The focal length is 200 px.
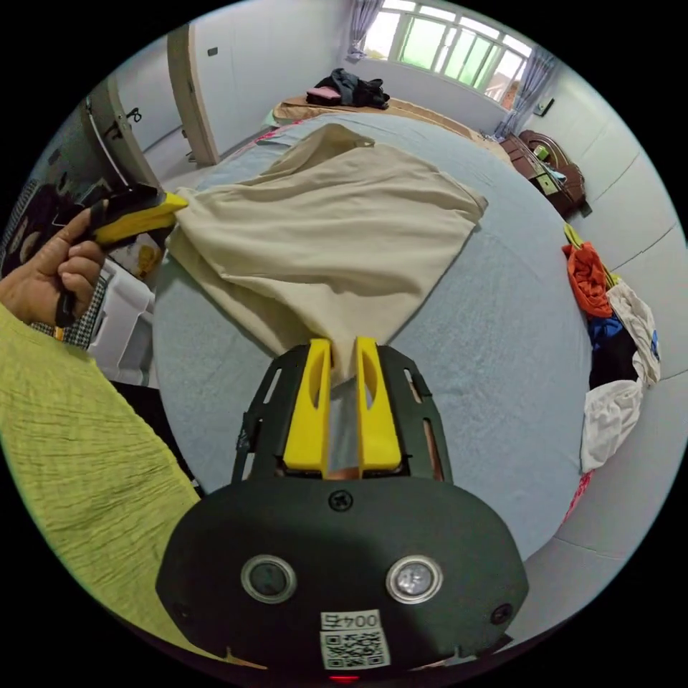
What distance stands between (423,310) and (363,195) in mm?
266

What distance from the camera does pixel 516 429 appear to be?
30.4 centimetres

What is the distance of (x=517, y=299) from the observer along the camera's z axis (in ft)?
1.215

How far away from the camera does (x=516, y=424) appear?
0.306 meters

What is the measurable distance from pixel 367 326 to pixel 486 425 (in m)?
0.282

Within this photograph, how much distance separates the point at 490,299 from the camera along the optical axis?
0.355m

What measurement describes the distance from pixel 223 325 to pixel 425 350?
32.2 cm

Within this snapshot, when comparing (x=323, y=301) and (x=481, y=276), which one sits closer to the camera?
(x=323, y=301)

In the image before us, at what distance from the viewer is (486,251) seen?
38.6cm

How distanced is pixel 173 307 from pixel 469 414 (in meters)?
0.551

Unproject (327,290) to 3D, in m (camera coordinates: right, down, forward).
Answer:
(-0.028, -0.092, 0.301)

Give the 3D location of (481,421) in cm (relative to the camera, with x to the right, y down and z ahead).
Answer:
(24.2, 12.7, 29.9)

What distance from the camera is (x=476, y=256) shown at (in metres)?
0.376

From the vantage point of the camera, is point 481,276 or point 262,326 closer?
point 262,326

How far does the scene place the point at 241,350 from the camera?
0.895ft

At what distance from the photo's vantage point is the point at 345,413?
27.3cm

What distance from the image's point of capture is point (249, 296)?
28.0 cm

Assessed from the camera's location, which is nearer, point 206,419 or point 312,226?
point 206,419

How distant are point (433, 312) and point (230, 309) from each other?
13.18 inches

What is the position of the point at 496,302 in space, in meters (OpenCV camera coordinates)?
(0.325, -0.103, 0.357)

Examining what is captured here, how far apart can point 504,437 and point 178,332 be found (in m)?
0.622
